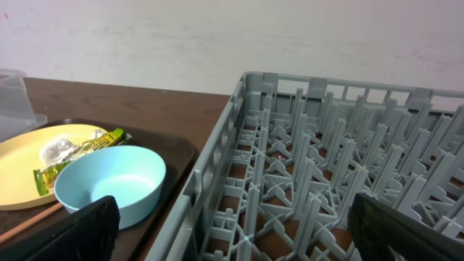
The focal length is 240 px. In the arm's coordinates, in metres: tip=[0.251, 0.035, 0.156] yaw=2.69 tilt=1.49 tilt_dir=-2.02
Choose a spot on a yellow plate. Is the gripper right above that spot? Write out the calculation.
Yellow plate: at (19, 159)
Spot straight below the gripper: below the picture
Error right in the picture: about -0.326 m
Error up in the picture: about 0.224 m
Picture right, in the arm's axes = (cos(yaw), sin(yaw)) = (cos(2.69), sin(2.69)) = (-0.900, 0.436)
Picture up, in the arm's axes = (-sin(yaw), cos(yaw)) = (-0.436, -0.900)
Move = error right * picture right + error up * picture up = -0.326 * (-0.900, 0.436) + 0.224 * (-0.436, -0.900) = (0.196, -0.344) m
Goal = tip + move = (0.251, 0.035) + (0.196, -0.344) = (0.447, -0.309) m
Length of the move = sqrt(0.196^2 + (-0.344)^2) = 0.396 m
Lined up (within 0.02 m)? 0.396 >= 0.02, so no
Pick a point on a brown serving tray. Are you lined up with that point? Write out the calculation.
Brown serving tray: at (177, 151)
Spot straight below the gripper: below the picture
Error right in the picture: about -0.088 m
Error up in the picture: about 0.267 m
Picture right, in the arm's axes = (cos(yaw), sin(yaw)) = (cos(2.69), sin(2.69)) = (-0.900, 0.436)
Picture up, in the arm's axes = (-sin(yaw), cos(yaw)) = (-0.436, -0.900)
Move = error right * picture right + error up * picture up = -0.088 * (-0.900, 0.436) + 0.267 * (-0.436, -0.900) = (-0.037, -0.279) m
Goal = tip + move = (0.251, 0.035) + (-0.037, -0.279) = (0.214, -0.244) m
Length of the move = sqrt((-0.037)^2 + (-0.279)^2) = 0.281 m
Lined up (within 0.02 m)? 0.281 >= 0.02, so no
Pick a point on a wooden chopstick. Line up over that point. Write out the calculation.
Wooden chopstick: at (44, 214)
Spot straight below the gripper: below the picture
Error right in the picture: about -0.218 m
Error up in the picture: about 0.124 m
Picture right, in the arm's axes = (cos(yaw), sin(yaw)) = (cos(2.69), sin(2.69)) = (-0.900, 0.436)
Picture up, in the arm's axes = (-sin(yaw), cos(yaw)) = (-0.436, -0.900)
Move = error right * picture right + error up * picture up = -0.218 * (-0.900, 0.436) + 0.124 * (-0.436, -0.900) = (0.142, -0.207) m
Goal = tip + move = (0.251, 0.035) + (0.142, -0.207) = (0.393, -0.172) m
Length of the move = sqrt(0.142^2 + (-0.207)^2) = 0.251 m
Lined up to begin with (within 0.02 m)? 0.251 >= 0.02, so no
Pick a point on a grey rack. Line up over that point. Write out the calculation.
Grey rack: at (303, 148)
Spot straight below the gripper: below the picture
Error right in the picture: about 0.093 m
Error up in the picture: about 0.183 m
Picture right, in the arm's axes = (cos(yaw), sin(yaw)) = (cos(2.69), sin(2.69)) = (-0.900, 0.436)
Picture up, in the arm's axes = (-sin(yaw), cos(yaw)) = (-0.436, -0.900)
Move = error right * picture right + error up * picture up = 0.093 * (-0.900, 0.436) + 0.183 * (-0.436, -0.900) = (-0.163, -0.124) m
Goal = tip + move = (0.251, 0.035) + (-0.163, -0.124) = (0.088, -0.089) m
Length of the move = sqrt((-0.163)^2 + (-0.124)^2) = 0.205 m
Lined up to begin with (within 0.02 m)? 0.205 >= 0.02, so no
